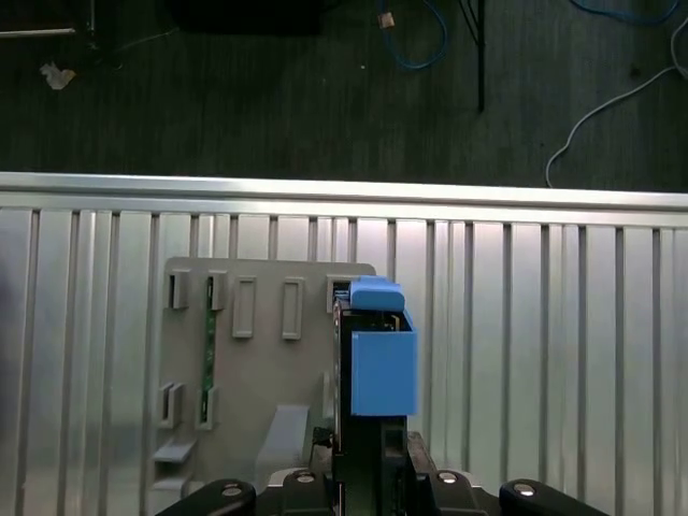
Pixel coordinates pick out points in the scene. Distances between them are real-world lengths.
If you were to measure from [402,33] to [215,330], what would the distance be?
120.0cm

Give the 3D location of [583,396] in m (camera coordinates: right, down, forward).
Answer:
(0.245, 0.136, 0.432)

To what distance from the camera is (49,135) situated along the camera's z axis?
1.244 m

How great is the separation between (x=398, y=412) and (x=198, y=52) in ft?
4.614

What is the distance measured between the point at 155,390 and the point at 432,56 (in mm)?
1236

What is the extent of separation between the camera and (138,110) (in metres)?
1.254

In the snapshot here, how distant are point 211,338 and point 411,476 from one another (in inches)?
12.52

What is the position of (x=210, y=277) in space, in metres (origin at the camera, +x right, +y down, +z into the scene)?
(-0.124, 0.013, 0.394)

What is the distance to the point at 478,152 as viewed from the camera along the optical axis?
127.4 cm

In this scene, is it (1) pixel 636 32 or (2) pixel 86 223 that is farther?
(1) pixel 636 32

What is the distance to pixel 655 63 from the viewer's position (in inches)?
51.42

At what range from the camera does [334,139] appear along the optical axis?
1.263 meters

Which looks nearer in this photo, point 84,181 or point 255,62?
point 84,181

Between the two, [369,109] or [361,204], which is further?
[369,109]

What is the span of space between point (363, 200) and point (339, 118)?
91.0 cm

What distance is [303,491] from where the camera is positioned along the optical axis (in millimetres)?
103

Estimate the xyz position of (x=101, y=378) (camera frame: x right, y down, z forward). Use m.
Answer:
(-0.240, 0.114, 0.416)

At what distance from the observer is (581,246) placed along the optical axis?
0.440m

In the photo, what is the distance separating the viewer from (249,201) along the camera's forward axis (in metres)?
0.427

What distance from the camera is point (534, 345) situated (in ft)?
1.418

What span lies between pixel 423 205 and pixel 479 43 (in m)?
1.000
